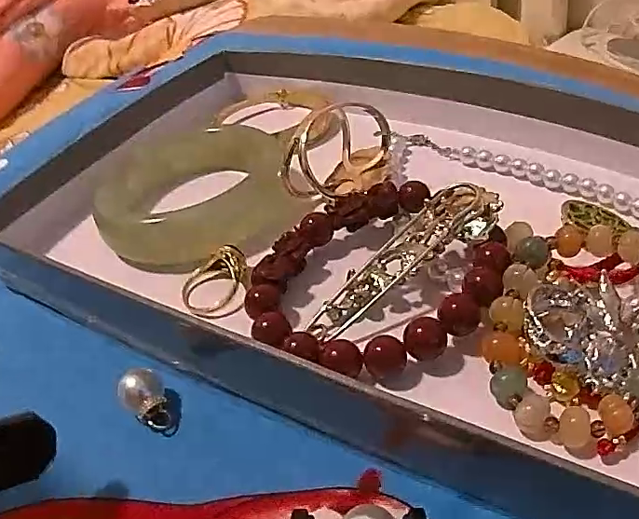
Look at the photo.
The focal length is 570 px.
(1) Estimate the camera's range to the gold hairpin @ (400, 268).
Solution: 0.172 metres
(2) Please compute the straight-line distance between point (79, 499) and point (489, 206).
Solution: 0.147 metres
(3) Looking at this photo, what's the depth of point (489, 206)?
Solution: 0.171 metres
